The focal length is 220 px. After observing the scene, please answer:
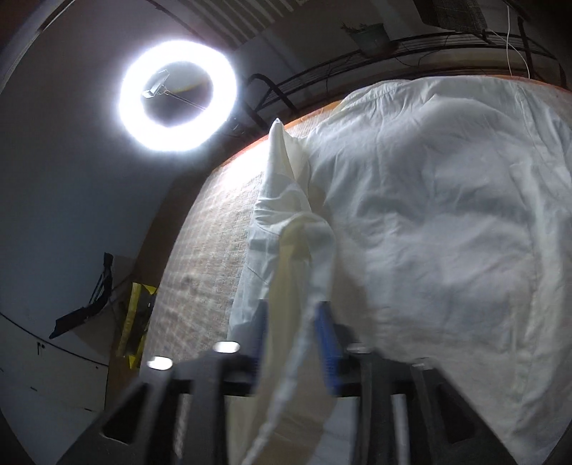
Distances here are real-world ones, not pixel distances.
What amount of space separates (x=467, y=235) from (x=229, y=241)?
0.987ft

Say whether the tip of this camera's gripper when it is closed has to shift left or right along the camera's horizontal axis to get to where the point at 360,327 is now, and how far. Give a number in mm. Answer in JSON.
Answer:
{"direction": "right", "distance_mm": 51}

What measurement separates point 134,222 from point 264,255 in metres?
2.587

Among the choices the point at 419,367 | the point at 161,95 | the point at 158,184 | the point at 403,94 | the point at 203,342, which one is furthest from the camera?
the point at 158,184

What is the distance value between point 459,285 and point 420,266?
0.107ft

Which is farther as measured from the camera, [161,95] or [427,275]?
[161,95]

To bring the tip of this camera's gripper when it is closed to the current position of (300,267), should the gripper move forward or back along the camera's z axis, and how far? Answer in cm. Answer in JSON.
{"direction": "forward", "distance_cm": 2.7}

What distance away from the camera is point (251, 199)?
0.341 m

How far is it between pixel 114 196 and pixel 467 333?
272.5 centimetres

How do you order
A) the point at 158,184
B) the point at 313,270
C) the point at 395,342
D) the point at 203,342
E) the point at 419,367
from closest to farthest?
the point at 419,367, the point at 395,342, the point at 313,270, the point at 203,342, the point at 158,184

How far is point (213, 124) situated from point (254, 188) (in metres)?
0.218

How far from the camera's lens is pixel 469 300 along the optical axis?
10.1 centimetres

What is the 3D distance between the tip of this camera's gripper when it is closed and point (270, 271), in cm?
3.4

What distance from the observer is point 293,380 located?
0.489 ft

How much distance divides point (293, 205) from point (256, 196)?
16.7cm

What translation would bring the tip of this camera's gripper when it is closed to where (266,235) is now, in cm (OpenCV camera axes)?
(-1.6, -4.6, 3.2)

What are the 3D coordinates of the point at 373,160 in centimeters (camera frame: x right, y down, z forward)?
(7.7, -7.8, 17.5)

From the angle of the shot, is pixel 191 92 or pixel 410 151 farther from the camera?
pixel 191 92

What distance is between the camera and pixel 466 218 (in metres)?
0.121

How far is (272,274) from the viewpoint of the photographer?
0.499ft

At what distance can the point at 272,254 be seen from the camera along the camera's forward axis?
15.5cm

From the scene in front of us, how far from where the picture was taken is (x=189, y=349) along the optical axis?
278 mm

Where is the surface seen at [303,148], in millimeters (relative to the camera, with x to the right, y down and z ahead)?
(23, -137, 283)

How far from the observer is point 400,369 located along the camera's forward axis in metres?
0.063

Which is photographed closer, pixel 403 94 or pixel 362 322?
pixel 362 322

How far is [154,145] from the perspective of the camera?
377mm

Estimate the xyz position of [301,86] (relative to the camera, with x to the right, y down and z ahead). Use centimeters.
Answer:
(6.5, -69.1, 75.8)
